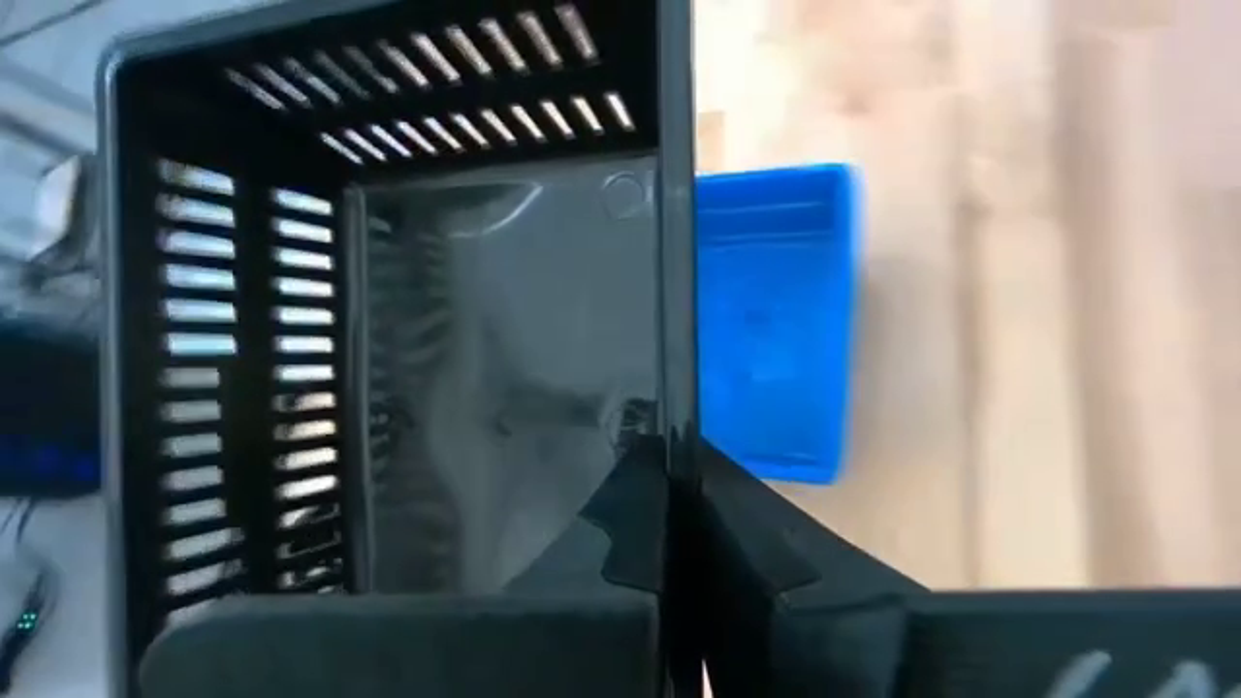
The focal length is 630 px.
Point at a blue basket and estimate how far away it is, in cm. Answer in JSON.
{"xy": [778, 214], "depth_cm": 33.9}
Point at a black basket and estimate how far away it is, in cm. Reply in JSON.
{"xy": [286, 105], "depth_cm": 15.9}
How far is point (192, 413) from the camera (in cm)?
15.5
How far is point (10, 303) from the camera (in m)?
2.552
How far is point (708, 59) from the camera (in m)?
0.443
